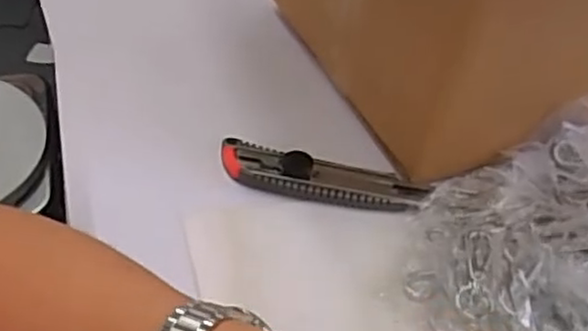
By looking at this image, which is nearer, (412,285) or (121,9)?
(412,285)

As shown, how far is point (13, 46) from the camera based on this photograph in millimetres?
1851

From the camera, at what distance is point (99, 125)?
1.664 ft

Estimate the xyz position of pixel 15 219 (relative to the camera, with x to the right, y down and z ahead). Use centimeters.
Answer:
(-14.4, 2.8, 36.0)

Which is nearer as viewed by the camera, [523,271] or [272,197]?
[523,271]

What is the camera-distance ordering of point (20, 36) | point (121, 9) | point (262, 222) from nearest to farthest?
point (262, 222) → point (121, 9) → point (20, 36)

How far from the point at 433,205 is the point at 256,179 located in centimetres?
12.2

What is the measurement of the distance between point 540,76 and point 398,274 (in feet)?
0.60

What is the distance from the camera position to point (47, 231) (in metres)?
0.36

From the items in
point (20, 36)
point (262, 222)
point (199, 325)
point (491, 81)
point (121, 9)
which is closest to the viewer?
point (199, 325)

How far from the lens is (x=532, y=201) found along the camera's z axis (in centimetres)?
46.8

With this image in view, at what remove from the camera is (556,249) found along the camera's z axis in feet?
1.35

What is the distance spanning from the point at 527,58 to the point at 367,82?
0.398ft

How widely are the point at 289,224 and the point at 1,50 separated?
5.347 ft

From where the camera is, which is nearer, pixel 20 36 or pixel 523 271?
pixel 523 271

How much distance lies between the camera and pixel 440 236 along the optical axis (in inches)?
17.95

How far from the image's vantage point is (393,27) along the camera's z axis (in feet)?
1.69

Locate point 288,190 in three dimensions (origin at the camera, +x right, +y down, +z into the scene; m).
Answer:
(-0.003, 0.017, 0.470)

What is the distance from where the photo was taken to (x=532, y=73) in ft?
1.64

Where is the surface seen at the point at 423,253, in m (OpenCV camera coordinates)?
(0.082, 0.056, 0.445)

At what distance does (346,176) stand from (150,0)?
26.22 inches

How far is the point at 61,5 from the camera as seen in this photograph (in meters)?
1.11

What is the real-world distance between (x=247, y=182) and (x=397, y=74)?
148 mm
